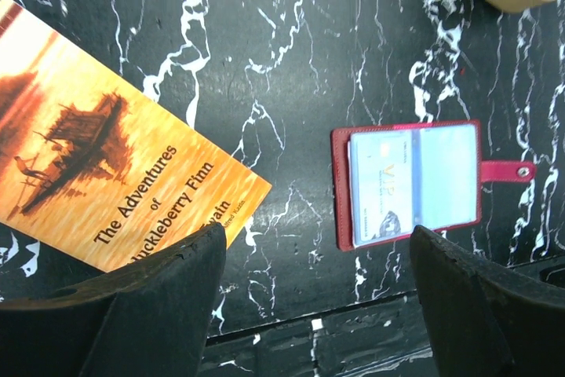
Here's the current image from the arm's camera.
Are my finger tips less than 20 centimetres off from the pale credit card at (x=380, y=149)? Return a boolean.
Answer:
true
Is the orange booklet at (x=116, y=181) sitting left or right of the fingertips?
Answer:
left
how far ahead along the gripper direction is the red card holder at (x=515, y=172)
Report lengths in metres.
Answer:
0.15 metres
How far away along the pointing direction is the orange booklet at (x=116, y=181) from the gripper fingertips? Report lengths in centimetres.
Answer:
6 centimetres
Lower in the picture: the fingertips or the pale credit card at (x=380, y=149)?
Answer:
the fingertips
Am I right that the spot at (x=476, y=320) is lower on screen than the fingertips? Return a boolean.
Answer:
true
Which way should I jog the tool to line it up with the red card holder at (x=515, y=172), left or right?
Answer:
right
